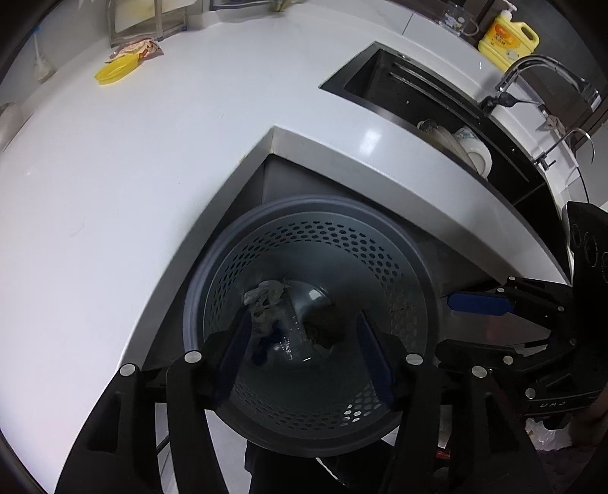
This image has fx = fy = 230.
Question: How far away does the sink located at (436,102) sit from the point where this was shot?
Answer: 43.0 cm

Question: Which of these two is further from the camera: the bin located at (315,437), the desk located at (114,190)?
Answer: the bin

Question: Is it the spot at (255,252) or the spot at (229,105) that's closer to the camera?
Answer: the spot at (229,105)

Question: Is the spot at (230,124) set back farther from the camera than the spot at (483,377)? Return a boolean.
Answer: true

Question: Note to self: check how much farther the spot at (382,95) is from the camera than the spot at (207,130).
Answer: 32.1 cm

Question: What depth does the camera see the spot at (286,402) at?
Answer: 26.4 cm

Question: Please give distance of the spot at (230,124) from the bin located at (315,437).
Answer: 29.7 cm

